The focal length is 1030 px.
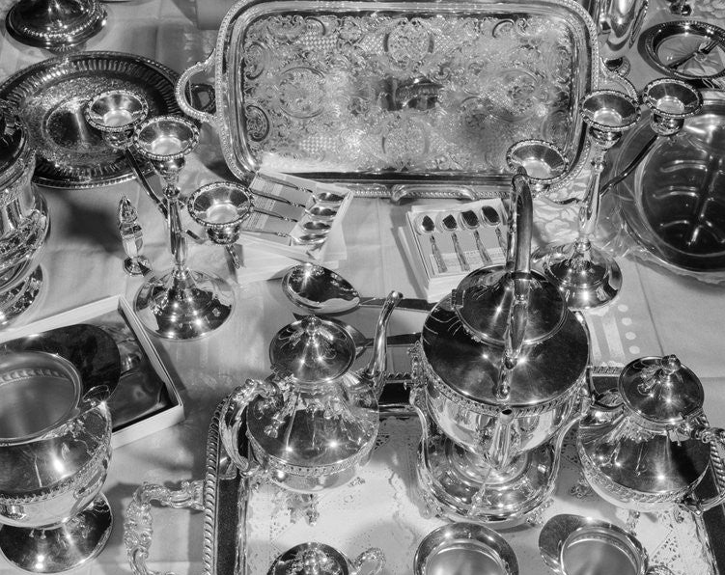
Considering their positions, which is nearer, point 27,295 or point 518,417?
point 518,417

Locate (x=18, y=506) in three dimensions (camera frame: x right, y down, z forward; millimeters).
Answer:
(-332, 212, 997)

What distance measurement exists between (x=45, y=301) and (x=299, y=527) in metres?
0.51

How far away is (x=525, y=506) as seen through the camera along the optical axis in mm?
1085

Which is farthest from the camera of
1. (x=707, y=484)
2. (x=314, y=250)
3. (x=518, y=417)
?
(x=314, y=250)

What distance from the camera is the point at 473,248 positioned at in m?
1.38

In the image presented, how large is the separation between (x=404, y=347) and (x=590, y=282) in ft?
0.93

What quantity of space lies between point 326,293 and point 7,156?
1.39 ft

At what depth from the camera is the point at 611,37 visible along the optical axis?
5.37 ft

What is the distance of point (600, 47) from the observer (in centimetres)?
164

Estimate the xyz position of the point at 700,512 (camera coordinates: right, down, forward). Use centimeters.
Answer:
(36, 24, 109)

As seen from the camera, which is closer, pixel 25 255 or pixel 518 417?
pixel 518 417

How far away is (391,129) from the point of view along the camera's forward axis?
57.8 inches

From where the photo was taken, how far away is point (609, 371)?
1.25 metres

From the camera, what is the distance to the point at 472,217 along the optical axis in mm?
1427

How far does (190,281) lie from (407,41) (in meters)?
0.44

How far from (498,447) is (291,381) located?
213mm

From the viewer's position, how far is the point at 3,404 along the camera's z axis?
1061mm

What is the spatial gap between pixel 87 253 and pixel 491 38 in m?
0.63

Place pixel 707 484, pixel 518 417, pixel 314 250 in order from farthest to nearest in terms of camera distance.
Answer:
pixel 314 250 > pixel 707 484 > pixel 518 417

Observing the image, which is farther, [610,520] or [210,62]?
[210,62]

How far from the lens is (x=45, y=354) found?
107 centimetres

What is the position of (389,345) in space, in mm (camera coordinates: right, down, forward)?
(33, 71, 1253)
